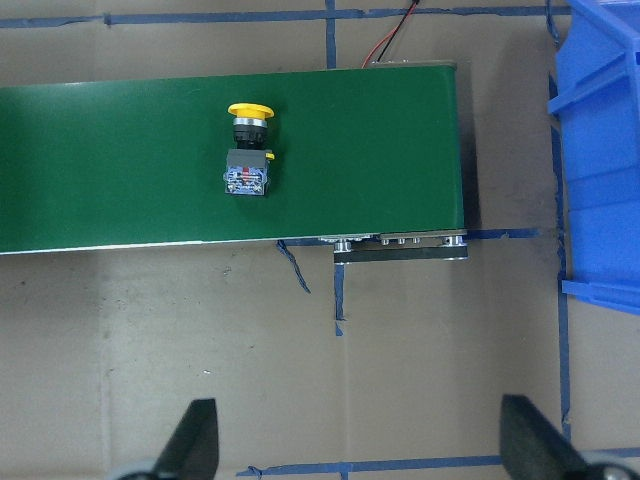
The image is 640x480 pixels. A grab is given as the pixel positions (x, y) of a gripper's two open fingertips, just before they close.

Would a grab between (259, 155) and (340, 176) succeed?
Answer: No

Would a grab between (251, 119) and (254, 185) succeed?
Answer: No

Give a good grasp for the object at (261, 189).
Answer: [[219, 150], [285, 154]]

